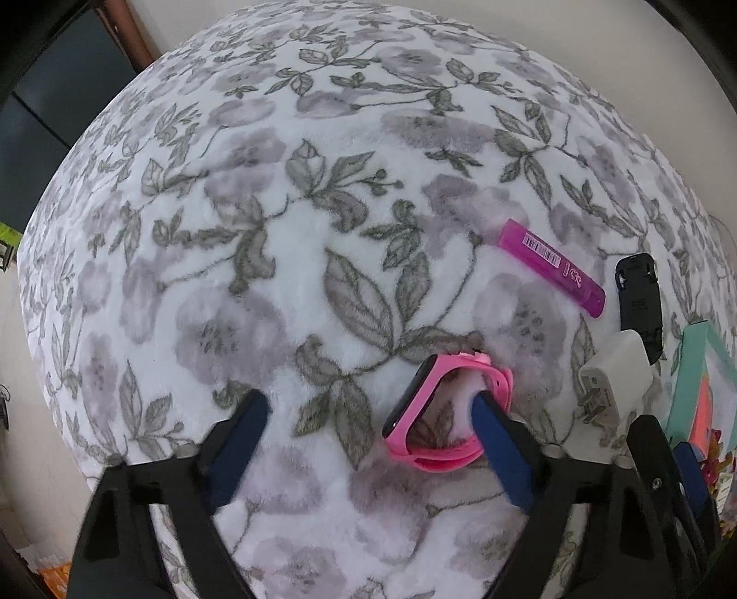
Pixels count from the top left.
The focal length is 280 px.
pixel (378, 222) distance from viewpoint:
15 cm
3D distance between pixel (530, 125) and pixel (588, 242):
11 cm
true distance pixel (253, 375) to pixel (536, 162):
23 cm
pixel (378, 222) to pixel (274, 342) straight line:
8 cm
pixel (274, 342) camera range:
14 cm
depth to pixel (334, 545):
12 cm
pixel (253, 375) depth value:
14 cm
pixel (530, 125) camera depth:
16 cm
